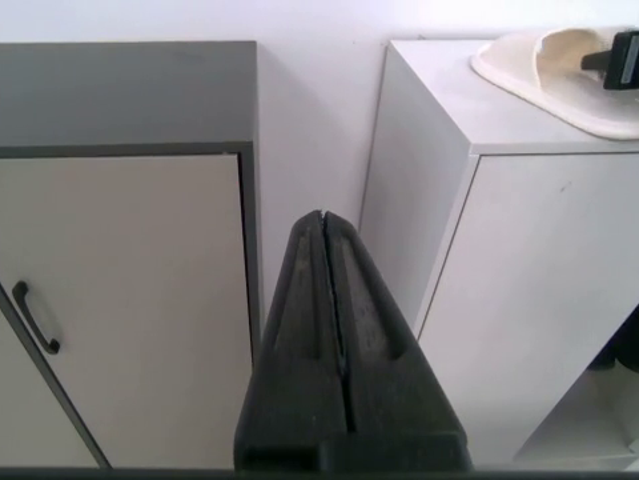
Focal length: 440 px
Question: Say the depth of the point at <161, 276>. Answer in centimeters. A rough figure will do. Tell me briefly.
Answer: 38 cm.

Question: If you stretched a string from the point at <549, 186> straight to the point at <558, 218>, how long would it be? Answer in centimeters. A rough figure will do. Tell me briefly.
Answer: Estimated: 4 cm.

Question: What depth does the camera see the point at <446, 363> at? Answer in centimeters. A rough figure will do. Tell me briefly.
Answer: Looks like 52 cm.

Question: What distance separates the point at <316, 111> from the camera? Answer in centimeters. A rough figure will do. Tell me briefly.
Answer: Roughly 59 cm from the viewpoint.

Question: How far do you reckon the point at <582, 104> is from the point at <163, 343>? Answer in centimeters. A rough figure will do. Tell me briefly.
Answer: About 44 cm.

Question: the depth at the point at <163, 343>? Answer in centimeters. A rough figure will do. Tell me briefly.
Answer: 45 cm or so.

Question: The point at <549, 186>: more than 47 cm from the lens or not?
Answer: no

